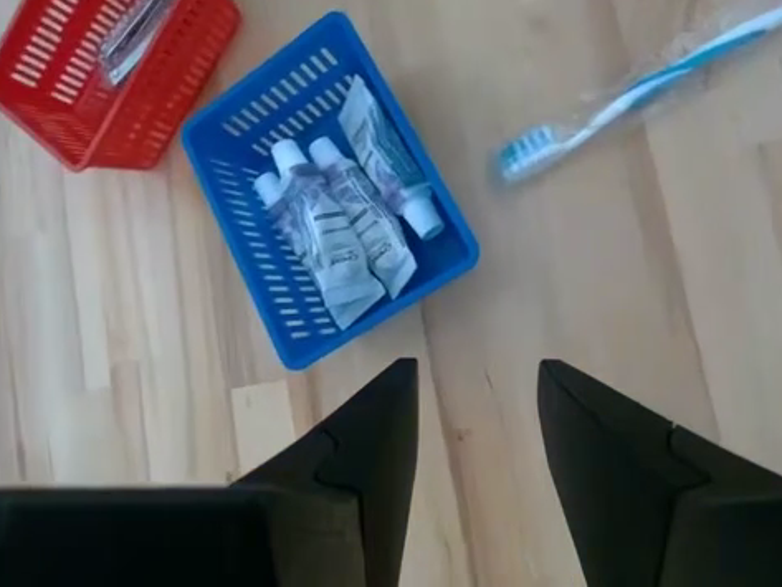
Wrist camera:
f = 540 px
alignment offset from the gripper's centerline to the blue slotted plastic basket at column 283, row 104 = Left by 10 centimeters, up by 5 centimeters.
tool-frame move to the toothbrush at column 539, row 147 = Right by 5 centimeters, up by 3 centimeters, forward by 20 centimeters.
gripper lateral delta to the red basket at column 43, row 85 = Left by 28 centimeters.
lateral correction for the toiletry at column 386, row 159 = Left by 4 centimeters.
the red basket at column 43, row 85 approach depth from the gripper tips = 30 centimeters.
forward gap from the gripper tips along the tool axis to the blue slotted plastic basket at column 283, row 104 = 23 centimeters.
